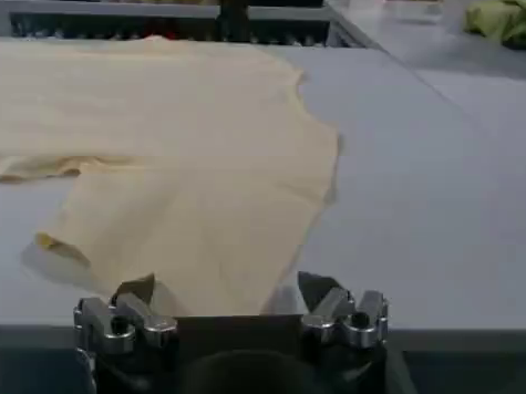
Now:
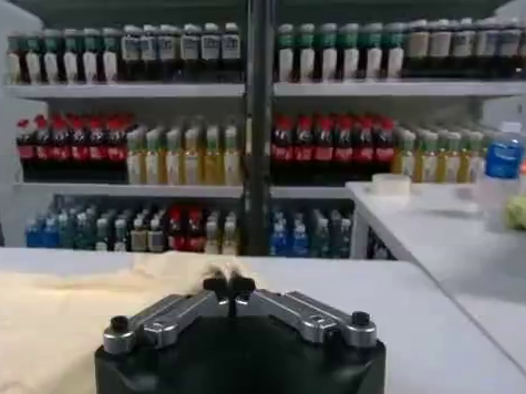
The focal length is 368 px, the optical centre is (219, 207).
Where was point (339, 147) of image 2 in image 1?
out of view
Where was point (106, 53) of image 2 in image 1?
out of view
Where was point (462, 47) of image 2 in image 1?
out of view
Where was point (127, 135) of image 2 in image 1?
out of view
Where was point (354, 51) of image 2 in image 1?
out of view
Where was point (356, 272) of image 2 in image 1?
[334, 55]
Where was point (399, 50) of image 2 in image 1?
out of view
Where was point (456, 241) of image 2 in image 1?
[420, 40]
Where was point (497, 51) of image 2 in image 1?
out of view
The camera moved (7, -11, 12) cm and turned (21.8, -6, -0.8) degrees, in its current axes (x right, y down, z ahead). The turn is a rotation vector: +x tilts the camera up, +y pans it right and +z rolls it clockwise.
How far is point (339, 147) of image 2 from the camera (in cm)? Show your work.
Same point in image 1: out of view, so can't triangulate
Estimated depth ~ 130.1 cm
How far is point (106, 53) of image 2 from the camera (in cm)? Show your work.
Same point in image 1: out of view, so can't triangulate
Estimated depth ~ 130.4 cm
